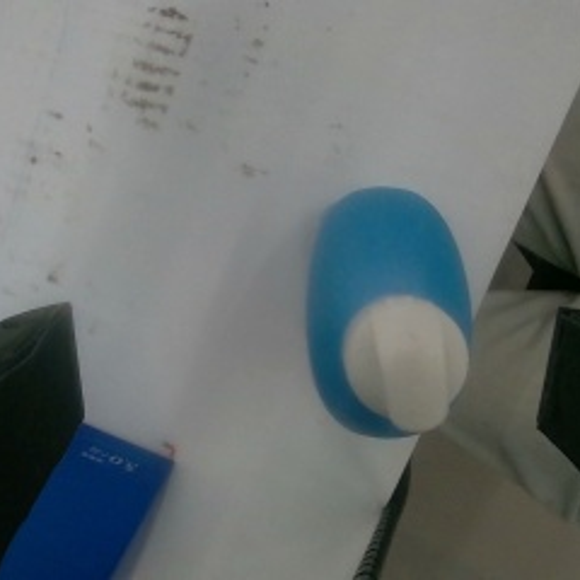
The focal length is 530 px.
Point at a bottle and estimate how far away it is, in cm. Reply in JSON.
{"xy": [390, 317], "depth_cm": 14.2}
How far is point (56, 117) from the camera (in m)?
0.329
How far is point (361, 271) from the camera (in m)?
0.158
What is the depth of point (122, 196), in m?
0.332
